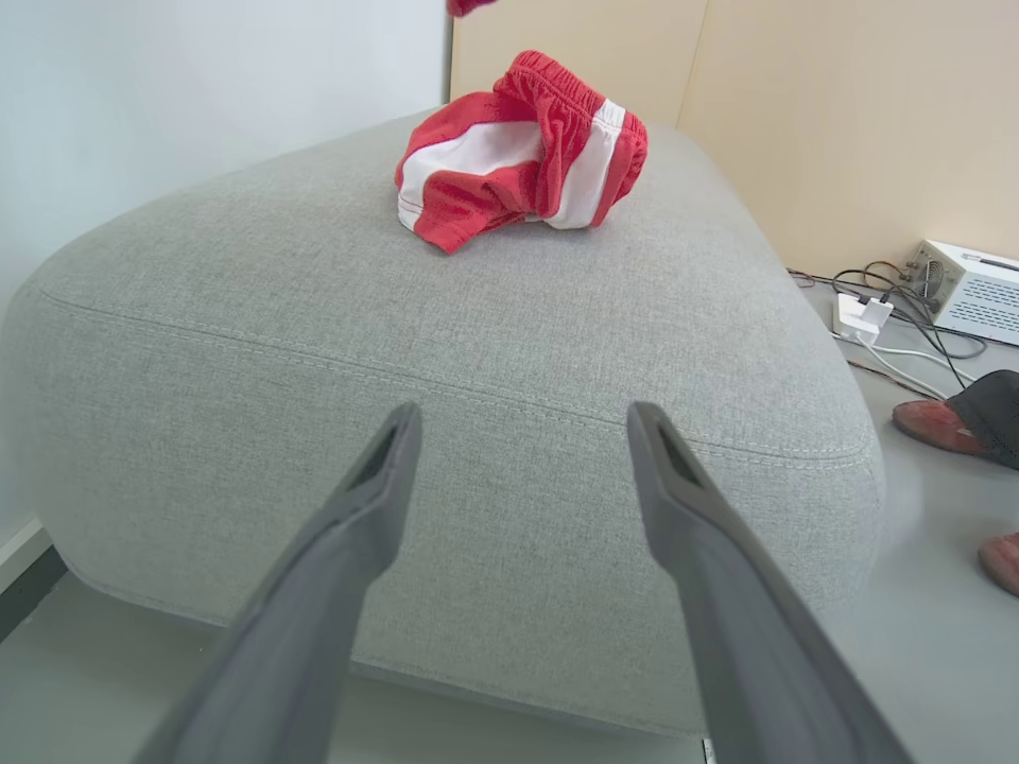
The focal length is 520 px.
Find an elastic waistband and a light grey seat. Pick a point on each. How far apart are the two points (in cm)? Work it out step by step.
Elastic waistband: pixel (562, 85), depth ≈ 30.3 cm
Light grey seat: pixel (367, 351), depth ≈ 26.7 cm
Offset in the image plane ≈ 19.2 cm
Depth offset = 30.3 − 26.7 = 3.6 cm
Distance = √(offset in the image plane² + depth offset²) = √(19.2² + 3.6²) = 19.5 cm
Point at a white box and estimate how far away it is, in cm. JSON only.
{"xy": [989, 293], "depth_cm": 125.0}
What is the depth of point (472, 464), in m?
0.259
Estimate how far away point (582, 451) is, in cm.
25.9
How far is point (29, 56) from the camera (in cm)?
33.9
